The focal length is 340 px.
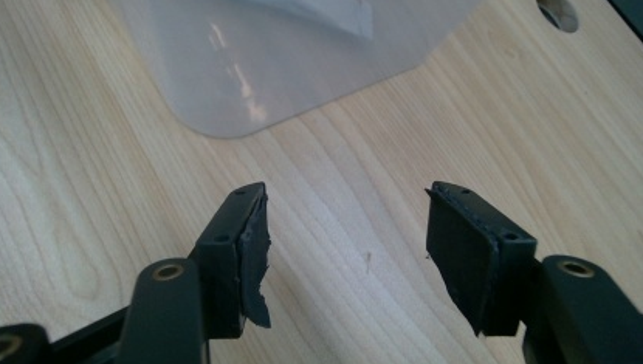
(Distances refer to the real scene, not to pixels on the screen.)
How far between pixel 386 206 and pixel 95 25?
16.7 centimetres

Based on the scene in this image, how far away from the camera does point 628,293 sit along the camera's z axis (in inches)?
8.39

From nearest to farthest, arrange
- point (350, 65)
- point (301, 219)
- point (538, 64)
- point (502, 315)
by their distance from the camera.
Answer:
point (502, 315) < point (301, 219) < point (350, 65) < point (538, 64)

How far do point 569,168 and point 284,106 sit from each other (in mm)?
203

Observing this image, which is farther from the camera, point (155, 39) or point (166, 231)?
point (155, 39)

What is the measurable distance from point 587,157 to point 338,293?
21.9cm

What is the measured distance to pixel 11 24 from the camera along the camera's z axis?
0.480 ft

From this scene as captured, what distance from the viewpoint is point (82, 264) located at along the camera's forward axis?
12.6 cm

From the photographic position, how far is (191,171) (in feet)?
0.49

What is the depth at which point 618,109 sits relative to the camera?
0.28m

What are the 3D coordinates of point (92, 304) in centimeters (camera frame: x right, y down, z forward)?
(-8.5, 4.5, 12.3)

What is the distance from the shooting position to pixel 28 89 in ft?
0.46

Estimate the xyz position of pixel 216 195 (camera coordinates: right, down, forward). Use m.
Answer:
(-0.047, 0.006, 0.150)

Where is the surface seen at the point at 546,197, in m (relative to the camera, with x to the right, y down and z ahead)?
(0.146, 0.010, 0.218)

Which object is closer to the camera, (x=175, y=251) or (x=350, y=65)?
(x=175, y=251)

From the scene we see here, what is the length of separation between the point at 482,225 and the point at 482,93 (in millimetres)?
187

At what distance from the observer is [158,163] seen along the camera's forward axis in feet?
0.48

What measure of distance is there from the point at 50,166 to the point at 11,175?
12 mm

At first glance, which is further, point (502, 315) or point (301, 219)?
point (301, 219)

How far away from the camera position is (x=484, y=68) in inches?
9.44

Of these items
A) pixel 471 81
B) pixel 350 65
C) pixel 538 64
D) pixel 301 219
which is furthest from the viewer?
pixel 538 64

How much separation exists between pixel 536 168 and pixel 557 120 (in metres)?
0.05

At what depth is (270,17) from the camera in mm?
192
